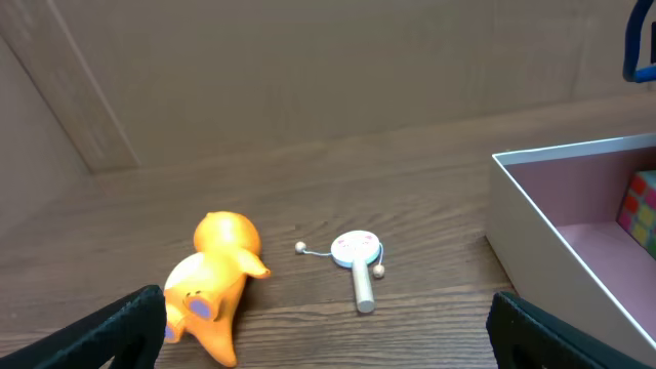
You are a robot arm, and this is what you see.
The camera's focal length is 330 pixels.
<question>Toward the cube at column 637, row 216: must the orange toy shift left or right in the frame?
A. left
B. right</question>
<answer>B.</answer>
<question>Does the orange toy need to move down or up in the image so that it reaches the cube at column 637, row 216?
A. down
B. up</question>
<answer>B.</answer>
